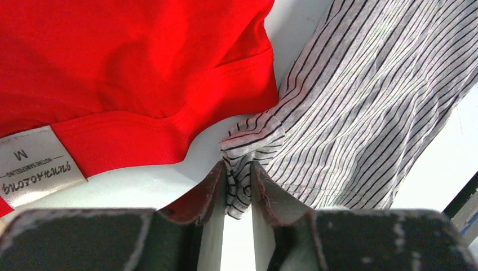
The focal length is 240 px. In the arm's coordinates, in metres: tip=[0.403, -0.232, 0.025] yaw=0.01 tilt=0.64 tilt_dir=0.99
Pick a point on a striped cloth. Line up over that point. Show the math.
Striped cloth: at (379, 79)
Going straight down, the gripper lands at: (238, 166)
Error right in the image ≈ 0.118 m
Error up in the image ≈ 0.046 m
Image right, in the arm's axes = (cos(yaw), sin(yaw)) = (cos(0.01), sin(0.01)) = (1.000, 0.010)
Image up, in the arm's axes = (-sin(yaw), cos(yaw)) = (-0.010, 1.000)
Move = error right × image right + error up × image up = 0.118 × (1.000, 0.010) + 0.046 × (-0.010, 1.000) = (0.118, 0.047) m
Goal = tip + move = (0.403, -0.232) + (0.118, 0.047) = (0.521, -0.185) m
Length of the move = √(0.118² + 0.047²) = 0.127 m
Lined up to begin with (within 0.02 m)? 0.127 ≥ 0.02, so no
